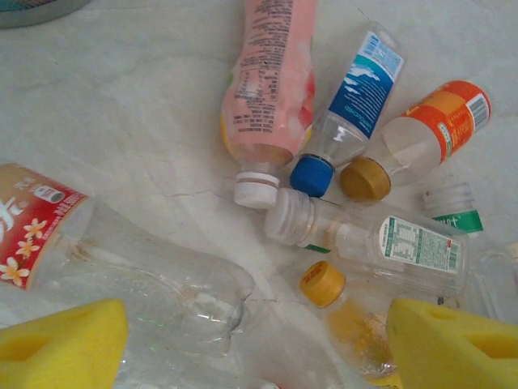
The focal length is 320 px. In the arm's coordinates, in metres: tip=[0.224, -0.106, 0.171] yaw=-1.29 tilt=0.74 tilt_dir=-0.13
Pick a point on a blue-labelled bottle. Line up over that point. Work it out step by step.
Blue-labelled bottle: at (344, 126)
Going straight down, the gripper lands at: (189, 288)
Error right in the image: about 0.108 m
Error up in the image: about 0.117 m
Image right, in the arm's axes = (cos(yaw), sin(yaw)) = (cos(-1.29), sin(-1.29)) = (0.277, -0.961)
Image up, in the arm's axes = (-sin(yaw), cos(yaw)) = (0.961, 0.277)
Move = error right * image right + error up * image up = 0.108 * (0.277, -0.961) + 0.117 * (0.961, 0.277) = (0.142, -0.071) m
Target = tip + move = (0.224, -0.106) + (0.142, -0.071) = (0.366, -0.177) m
Distance to move = sqrt(0.142^2 + (-0.071)^2) = 0.159 m
Lined up to begin with (within 0.02 m)? 0.159 >= 0.02, so no
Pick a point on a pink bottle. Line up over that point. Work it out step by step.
Pink bottle: at (267, 111)
Going straight down, the gripper lands at: (189, 288)
Error right in the image: about 0.040 m
Error up in the image: about 0.113 m
Image right, in the arm's axes = (cos(yaw), sin(yaw)) = (cos(-1.29), sin(-1.29)) = (0.277, -0.961)
Image up, in the arm's axes = (-sin(yaw), cos(yaw)) = (0.961, 0.277)
Move = error right * image right + error up * image up = 0.040 * (0.277, -0.961) + 0.113 * (0.961, 0.277) = (0.120, -0.007) m
Target = tip + move = (0.224, -0.106) + (0.120, -0.007) = (0.344, -0.113) m
Distance to move = sqrt(0.120^2 + (-0.007)^2) = 0.120 m
Lined up to begin with (within 0.02 m)? 0.120 >= 0.02, so no
